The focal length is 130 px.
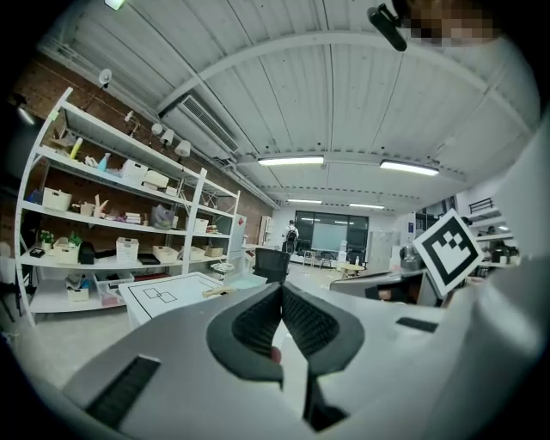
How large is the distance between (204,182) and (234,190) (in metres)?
1.72

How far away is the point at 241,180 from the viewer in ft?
11.37

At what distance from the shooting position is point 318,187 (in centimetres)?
418.7

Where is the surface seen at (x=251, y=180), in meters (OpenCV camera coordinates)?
(-0.902, -1.407, 4.404)

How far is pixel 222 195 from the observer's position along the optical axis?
284.3 centimetres

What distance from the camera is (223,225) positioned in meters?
2.83

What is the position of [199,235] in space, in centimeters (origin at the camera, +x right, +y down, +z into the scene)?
(-126.1, 24.7, 193.3)

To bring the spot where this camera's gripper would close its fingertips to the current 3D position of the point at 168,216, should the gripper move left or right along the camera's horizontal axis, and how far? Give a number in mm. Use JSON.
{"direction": "left", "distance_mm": 1371}

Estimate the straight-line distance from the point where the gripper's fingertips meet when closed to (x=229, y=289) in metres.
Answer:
0.49

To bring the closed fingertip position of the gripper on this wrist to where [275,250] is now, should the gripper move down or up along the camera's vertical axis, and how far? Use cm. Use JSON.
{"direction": "down", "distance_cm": 39.2}

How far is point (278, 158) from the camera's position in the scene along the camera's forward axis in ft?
7.38

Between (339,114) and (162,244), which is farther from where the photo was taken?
(162,244)

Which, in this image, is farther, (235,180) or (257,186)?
(257,186)

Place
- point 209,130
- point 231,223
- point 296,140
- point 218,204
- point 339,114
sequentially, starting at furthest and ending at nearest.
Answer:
point 218,204, point 231,223, point 296,140, point 209,130, point 339,114

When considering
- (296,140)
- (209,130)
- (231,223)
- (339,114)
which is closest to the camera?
(339,114)

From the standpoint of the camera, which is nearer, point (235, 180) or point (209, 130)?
point (209, 130)

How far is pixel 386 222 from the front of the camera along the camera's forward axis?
15.810 feet

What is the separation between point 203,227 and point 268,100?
7.195 feet

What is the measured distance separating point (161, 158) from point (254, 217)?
3.93 m

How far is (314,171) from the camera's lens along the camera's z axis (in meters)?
3.20

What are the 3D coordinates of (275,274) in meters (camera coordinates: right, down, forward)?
(-0.024, 0.829, 1.877)

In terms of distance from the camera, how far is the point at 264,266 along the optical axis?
6.250 feet

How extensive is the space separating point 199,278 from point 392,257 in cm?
647.4

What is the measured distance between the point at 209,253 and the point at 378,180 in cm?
436.4

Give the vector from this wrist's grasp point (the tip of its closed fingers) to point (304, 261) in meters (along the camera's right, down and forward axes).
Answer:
(1.220, 1.809, 5.450)

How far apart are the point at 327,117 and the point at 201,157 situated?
255.4 centimetres

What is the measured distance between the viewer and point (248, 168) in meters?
3.63
